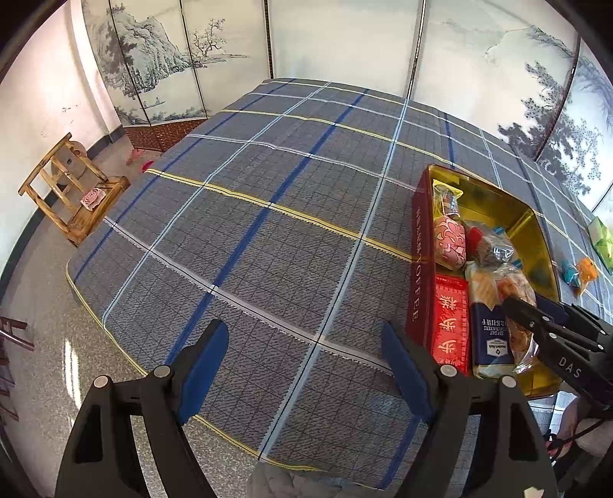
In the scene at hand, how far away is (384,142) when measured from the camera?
1.075 feet

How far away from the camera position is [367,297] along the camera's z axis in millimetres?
198

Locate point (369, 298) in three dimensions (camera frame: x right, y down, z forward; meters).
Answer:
(0.055, 0.033, 0.197)

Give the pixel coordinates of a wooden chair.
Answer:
[73,191]

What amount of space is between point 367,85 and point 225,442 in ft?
2.926

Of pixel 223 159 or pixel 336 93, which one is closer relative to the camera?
pixel 223 159

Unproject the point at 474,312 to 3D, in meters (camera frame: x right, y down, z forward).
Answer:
(0.154, 0.047, 0.170)

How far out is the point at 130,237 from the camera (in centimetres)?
23.8

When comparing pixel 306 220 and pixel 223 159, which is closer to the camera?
pixel 306 220

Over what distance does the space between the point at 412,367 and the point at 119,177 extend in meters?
1.267

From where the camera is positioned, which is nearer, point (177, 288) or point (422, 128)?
point (177, 288)

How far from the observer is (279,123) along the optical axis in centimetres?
36.1

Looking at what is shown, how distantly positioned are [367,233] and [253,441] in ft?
0.710

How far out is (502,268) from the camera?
178 mm

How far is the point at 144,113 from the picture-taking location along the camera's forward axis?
104.4cm

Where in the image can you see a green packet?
(602, 237)

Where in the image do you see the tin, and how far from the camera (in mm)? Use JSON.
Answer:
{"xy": [420, 268], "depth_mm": 186}

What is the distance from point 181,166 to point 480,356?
43.7 centimetres

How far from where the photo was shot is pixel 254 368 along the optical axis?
0.169 meters

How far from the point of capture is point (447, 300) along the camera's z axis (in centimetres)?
17.9
